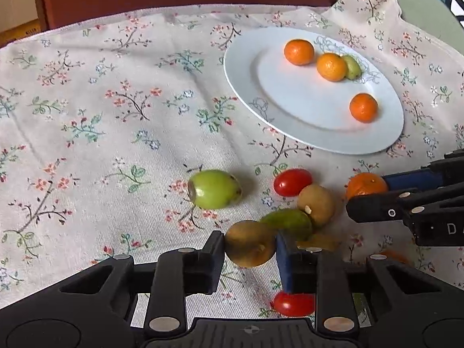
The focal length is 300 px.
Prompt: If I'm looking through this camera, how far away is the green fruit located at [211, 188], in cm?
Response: About 19.2 centimeters.

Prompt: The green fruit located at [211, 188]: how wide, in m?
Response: 0.036 meters wide.

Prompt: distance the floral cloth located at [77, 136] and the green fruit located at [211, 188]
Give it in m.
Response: My estimate is 0.129 meters.

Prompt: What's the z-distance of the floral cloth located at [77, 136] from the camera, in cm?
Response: About 21.8 centimeters from the camera.

